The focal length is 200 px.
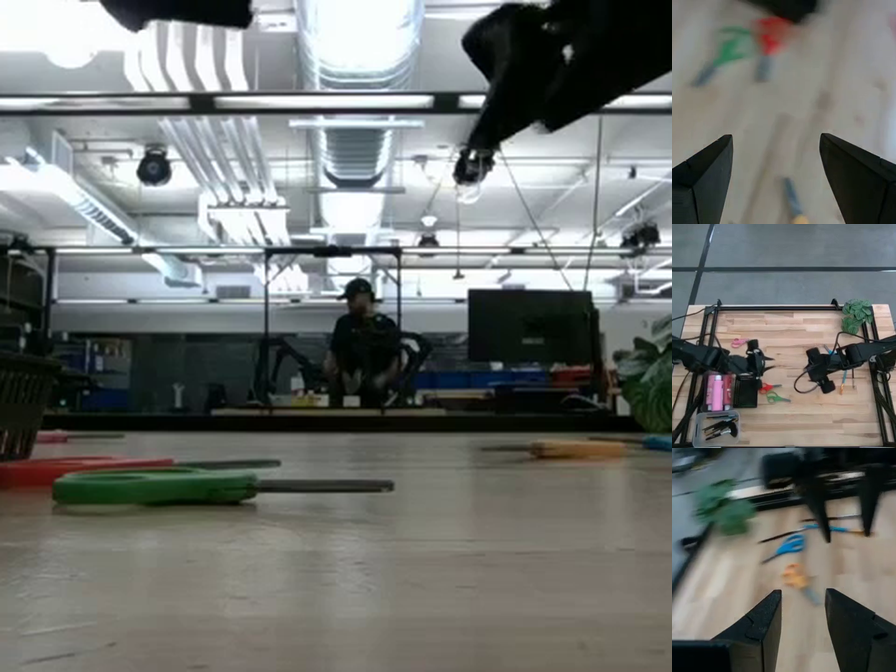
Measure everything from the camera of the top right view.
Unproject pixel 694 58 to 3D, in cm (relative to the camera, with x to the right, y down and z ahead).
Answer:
(-12.7, -7.6, 27.4)

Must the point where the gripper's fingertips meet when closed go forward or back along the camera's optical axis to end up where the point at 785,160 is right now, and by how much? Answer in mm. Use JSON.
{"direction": "forward", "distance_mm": 169}

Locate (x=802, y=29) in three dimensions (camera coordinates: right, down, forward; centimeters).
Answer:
(3.1, -14.2, 35.1)

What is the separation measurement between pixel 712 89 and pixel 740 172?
0.384ft

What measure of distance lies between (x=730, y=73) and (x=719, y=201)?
231 mm

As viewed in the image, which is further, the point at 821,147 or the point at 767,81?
the point at 767,81

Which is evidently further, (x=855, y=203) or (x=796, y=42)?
(x=796, y=42)

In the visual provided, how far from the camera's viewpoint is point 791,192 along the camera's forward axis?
267 millimetres

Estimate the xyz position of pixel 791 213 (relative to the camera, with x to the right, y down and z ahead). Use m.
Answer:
(0.009, 0.130, 0.262)

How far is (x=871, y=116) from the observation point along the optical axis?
1.140 feet

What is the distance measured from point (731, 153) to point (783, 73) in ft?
0.759

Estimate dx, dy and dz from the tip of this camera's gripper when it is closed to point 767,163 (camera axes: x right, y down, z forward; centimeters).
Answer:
(-2.0, 5.1, 16.0)

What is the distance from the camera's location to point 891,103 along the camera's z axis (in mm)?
370

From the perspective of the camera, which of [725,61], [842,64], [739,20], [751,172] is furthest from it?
[842,64]

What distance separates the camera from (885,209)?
0.063m

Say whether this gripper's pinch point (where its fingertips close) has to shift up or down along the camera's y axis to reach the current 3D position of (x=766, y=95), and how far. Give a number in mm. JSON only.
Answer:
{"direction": "up", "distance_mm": 42}

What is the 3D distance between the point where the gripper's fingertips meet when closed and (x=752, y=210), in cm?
17.7

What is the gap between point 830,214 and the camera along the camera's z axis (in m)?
0.280

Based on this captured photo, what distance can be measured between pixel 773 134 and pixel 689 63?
15.4cm

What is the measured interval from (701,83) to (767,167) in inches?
5.69

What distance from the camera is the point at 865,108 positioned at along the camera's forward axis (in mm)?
348

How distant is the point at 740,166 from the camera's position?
0.842 feet

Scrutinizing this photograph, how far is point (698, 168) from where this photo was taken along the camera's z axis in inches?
2.59

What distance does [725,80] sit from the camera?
281 millimetres

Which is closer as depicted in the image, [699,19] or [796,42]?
[699,19]

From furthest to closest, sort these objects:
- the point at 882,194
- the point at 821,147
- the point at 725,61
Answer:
1. the point at 725,61
2. the point at 821,147
3. the point at 882,194

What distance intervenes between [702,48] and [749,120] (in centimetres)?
12.7
